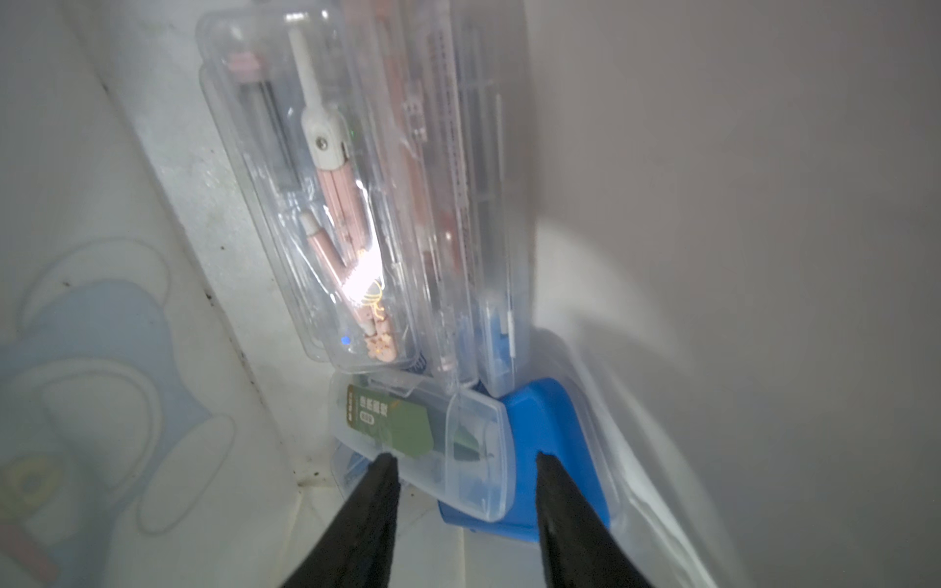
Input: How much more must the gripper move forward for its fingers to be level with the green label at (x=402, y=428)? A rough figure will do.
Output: The green label at (x=402, y=428) lies ahead of the gripper tips, along the gripper axis, by 46 mm.
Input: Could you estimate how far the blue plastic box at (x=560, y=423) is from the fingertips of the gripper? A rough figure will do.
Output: Right now, the blue plastic box at (x=560, y=423) is 40 mm from the gripper tips.
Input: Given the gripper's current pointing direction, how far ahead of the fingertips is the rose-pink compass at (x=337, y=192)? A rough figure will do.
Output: Looking down the gripper's axis, the fingertips are behind the rose-pink compass at (x=337, y=192) by 58 mm.
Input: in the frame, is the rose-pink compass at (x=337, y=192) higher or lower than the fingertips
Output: In the frame, the rose-pink compass at (x=337, y=192) appears higher than the fingertips.
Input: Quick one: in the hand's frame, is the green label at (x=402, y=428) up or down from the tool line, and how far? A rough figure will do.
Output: The gripper's vertical error to the green label at (x=402, y=428), expressed in its own frame, is 33 mm down.
